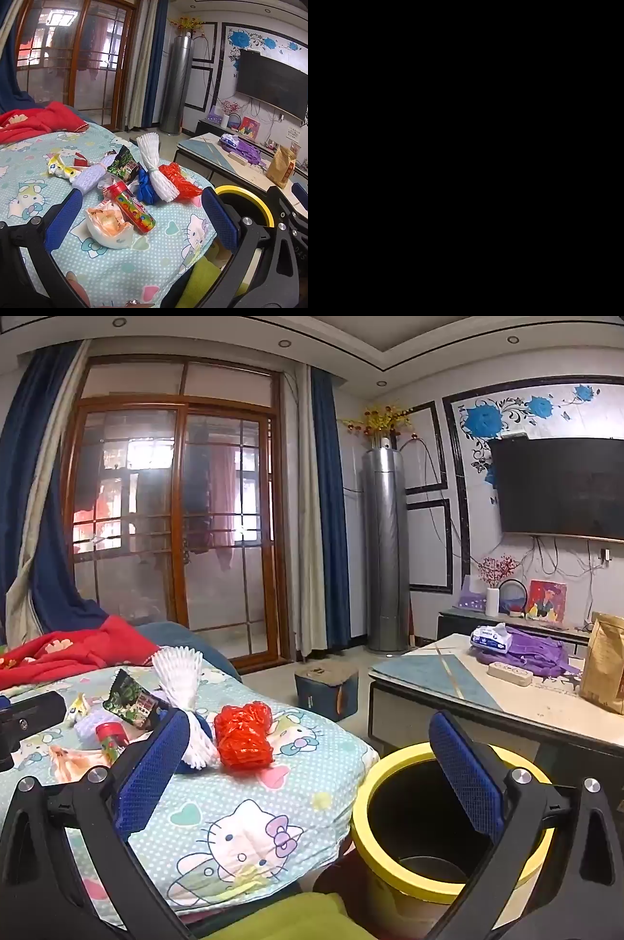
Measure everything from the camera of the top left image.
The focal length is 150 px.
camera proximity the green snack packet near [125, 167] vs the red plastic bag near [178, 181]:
The green snack packet
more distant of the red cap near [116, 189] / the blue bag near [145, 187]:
The blue bag
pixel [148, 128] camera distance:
257.0 centimetres
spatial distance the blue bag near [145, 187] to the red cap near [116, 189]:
7.7 centimetres
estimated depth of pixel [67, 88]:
146.1 centimetres
